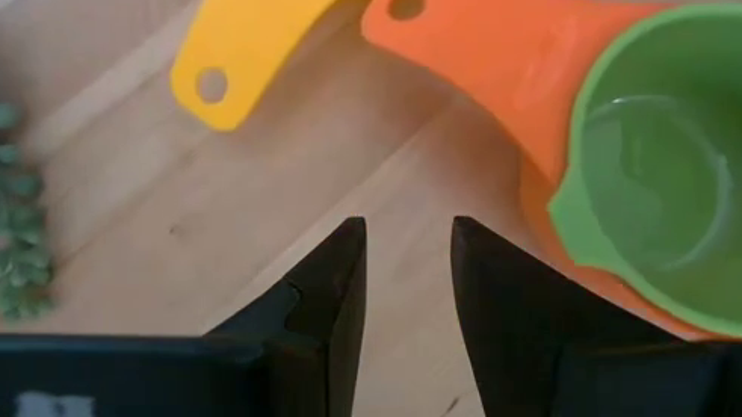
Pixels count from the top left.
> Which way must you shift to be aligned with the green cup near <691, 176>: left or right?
Easy: right.
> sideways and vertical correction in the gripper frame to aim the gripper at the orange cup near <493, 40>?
Move the gripper 2.5 centimetres right and 3.9 centimetres up.
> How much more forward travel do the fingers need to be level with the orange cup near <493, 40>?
3.5 centimetres forward.
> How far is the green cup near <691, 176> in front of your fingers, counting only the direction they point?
4.9 centimetres in the pointing direction.
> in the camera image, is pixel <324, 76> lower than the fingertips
No.
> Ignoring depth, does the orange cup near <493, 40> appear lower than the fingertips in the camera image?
No.
